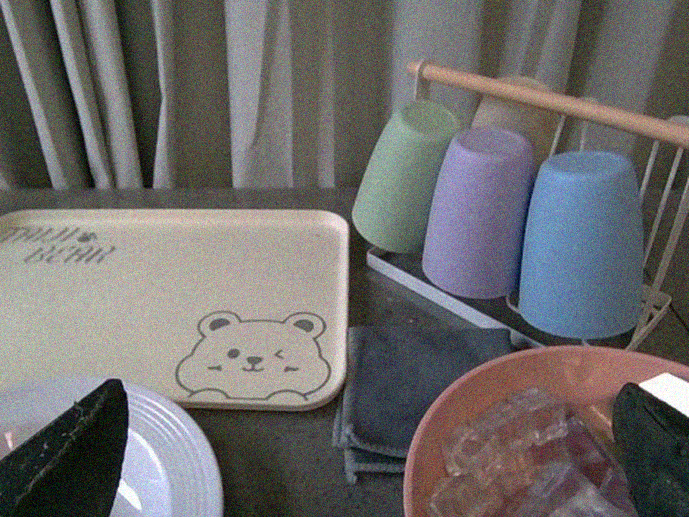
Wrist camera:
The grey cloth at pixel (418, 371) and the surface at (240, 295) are 18cm apart.
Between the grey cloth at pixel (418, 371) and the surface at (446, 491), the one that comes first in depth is the surface at (446, 491).
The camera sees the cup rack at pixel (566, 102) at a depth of 43cm.
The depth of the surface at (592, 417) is 32cm.
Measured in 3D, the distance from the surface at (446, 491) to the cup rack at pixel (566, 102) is 30cm.
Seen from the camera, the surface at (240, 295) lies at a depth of 51cm.
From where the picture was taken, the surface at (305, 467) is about 36cm away.
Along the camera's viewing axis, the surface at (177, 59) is 62cm out.
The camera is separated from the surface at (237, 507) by 34cm.
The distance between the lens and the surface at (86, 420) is 8cm.
